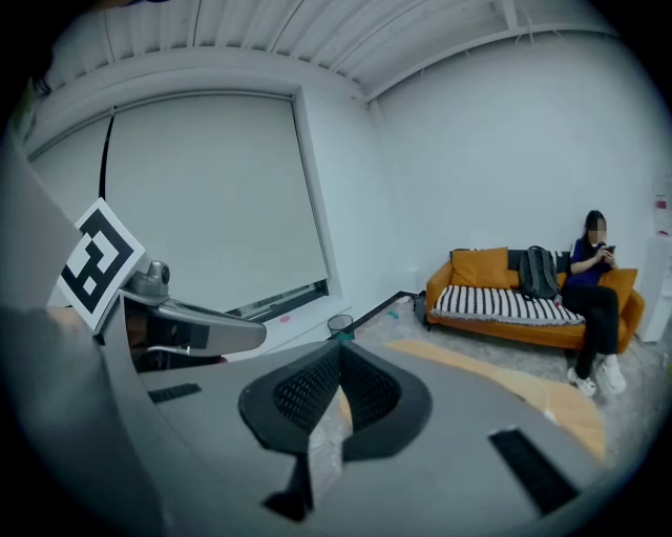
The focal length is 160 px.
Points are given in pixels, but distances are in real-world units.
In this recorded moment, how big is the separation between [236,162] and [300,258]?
0.986 metres

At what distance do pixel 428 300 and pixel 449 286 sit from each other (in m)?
0.293

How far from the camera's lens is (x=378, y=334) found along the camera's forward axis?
1452mm

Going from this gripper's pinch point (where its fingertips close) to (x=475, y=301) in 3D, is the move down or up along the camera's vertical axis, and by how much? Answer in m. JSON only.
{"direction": "down", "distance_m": 0.220}

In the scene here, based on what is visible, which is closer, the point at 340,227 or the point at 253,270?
the point at 253,270

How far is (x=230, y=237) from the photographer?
3.408 ft

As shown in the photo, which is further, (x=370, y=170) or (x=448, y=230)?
(x=370, y=170)

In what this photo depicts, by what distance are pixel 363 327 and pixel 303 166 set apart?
175.5cm

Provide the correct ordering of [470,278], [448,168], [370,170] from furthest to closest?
[370,170] → [448,168] → [470,278]

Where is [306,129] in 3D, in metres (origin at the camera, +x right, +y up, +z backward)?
(-0.316, 1.279, -1.199)

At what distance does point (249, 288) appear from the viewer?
1.132 metres

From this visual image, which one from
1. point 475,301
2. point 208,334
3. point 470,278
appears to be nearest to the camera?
point 208,334

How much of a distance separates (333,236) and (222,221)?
0.911m

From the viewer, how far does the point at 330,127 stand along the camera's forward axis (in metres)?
1.291

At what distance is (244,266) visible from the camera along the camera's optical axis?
1106 mm

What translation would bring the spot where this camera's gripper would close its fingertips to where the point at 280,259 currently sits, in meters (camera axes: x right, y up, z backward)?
(-0.485, 0.098, -1.166)

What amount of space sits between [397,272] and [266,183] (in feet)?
5.871

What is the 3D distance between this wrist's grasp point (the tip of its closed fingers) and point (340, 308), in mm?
1412

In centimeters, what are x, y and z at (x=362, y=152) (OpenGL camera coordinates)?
(26.3, 127.8, -155.8)

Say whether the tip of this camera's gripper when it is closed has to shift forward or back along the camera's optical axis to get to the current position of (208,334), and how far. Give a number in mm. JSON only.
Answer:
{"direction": "back", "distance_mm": 18}

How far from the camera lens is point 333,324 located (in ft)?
4.636

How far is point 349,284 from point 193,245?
134.3 centimetres

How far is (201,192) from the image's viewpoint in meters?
0.882

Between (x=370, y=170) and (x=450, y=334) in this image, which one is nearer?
(x=450, y=334)

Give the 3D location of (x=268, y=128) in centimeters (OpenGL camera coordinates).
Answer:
(-65.6, 125.8, -110.6)

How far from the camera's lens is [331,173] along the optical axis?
1336 millimetres

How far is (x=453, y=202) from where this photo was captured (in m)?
1.335
